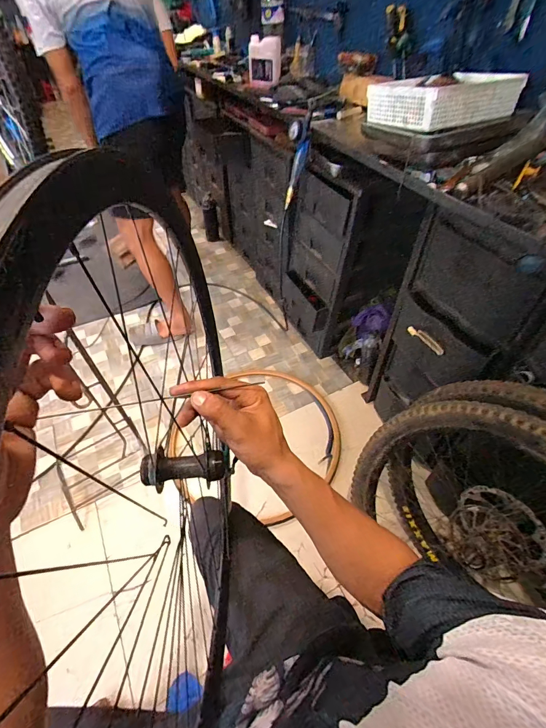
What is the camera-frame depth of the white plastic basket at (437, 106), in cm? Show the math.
Edges: (366, 110), (524, 88)
Physical size across the line of sight ~ 42.7 cm
Size in the image = sqrt((524 - 366)**2 + (110 - 88)**2) = 160 px
Focal length ~ 350 px
Distance from the camera = focal length * physical size / size in the image = 350 * 42.7 / 160 = 93.4 cm
